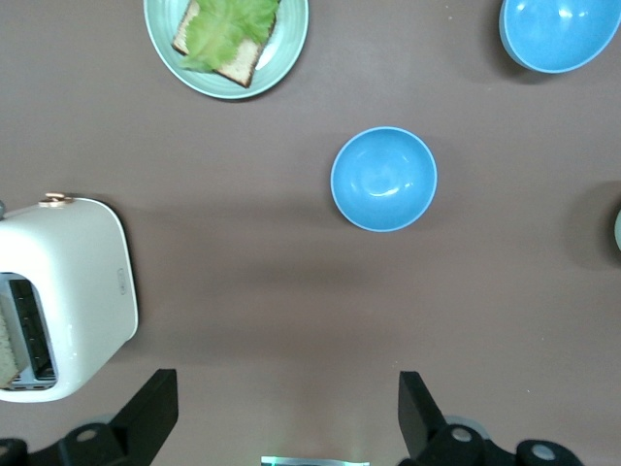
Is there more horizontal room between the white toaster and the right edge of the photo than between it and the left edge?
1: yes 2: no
1
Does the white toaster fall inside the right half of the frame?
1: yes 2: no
2
